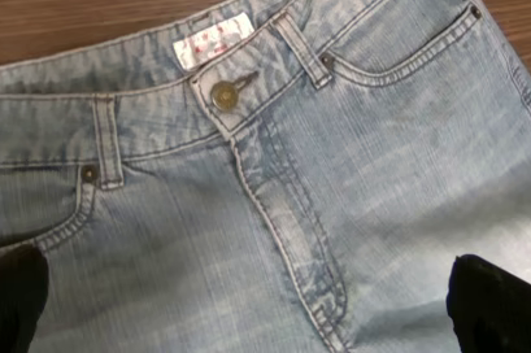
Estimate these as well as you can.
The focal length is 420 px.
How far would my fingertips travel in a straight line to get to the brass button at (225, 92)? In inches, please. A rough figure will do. roughly 7 inches
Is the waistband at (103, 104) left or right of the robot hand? left
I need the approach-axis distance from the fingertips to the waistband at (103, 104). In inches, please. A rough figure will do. roughly 6 inches
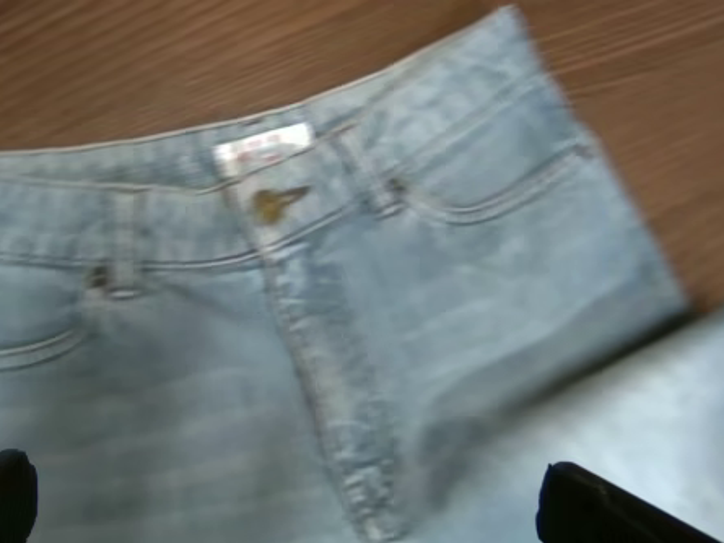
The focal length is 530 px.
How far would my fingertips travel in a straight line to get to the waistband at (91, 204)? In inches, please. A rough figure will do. roughly 9 inches
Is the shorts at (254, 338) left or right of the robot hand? left
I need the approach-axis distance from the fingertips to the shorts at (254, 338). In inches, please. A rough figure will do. roughly 7 inches
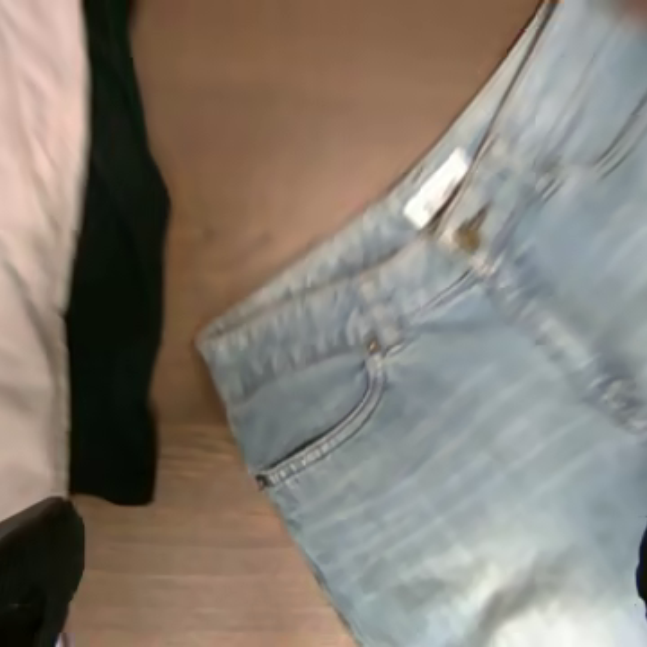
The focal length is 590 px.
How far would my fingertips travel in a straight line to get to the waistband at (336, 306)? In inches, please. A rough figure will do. roughly 11 inches
